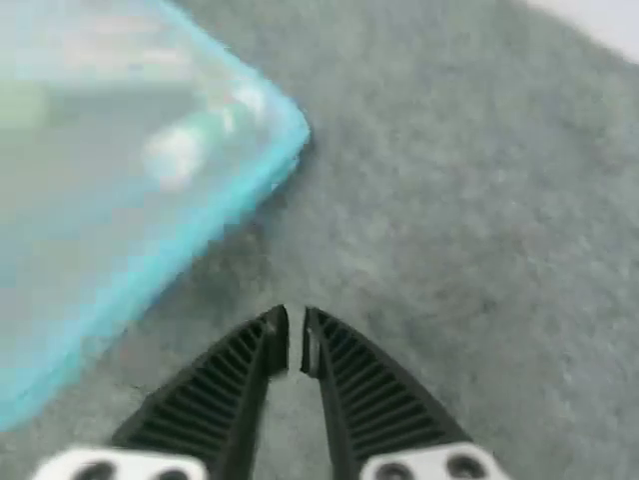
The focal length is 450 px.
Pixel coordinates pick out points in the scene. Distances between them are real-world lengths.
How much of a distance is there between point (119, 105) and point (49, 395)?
0.468 ft

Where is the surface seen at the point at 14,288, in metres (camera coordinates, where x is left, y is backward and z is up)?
(0.137, -0.197, -0.021)

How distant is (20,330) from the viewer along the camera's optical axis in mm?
191

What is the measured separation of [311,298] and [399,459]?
158mm

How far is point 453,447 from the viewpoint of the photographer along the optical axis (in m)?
0.08

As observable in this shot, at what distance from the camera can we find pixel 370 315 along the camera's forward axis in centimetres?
23.8

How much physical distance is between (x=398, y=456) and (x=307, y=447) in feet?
0.49

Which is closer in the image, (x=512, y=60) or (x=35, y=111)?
(x=35, y=111)

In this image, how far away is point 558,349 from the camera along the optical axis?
0.26m

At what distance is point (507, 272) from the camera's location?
0.27 metres

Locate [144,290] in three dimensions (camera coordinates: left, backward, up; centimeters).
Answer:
(8.6, -20.9, -2.3)

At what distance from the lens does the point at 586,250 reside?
0.943 feet

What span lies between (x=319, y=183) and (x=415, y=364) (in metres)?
0.11

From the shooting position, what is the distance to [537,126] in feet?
1.01

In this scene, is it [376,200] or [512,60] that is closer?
[376,200]

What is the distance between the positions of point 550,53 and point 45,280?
35.1cm

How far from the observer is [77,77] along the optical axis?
23.3cm

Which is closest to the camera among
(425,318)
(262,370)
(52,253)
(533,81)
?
(262,370)

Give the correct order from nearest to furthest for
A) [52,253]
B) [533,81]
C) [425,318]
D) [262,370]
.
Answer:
1. [262,370]
2. [52,253]
3. [425,318]
4. [533,81]

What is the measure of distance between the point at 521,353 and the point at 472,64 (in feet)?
0.63

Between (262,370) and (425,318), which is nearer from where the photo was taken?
(262,370)

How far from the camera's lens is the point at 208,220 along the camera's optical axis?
226mm

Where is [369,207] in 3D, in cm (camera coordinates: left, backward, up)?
(-2.3, -25.7, 1.9)
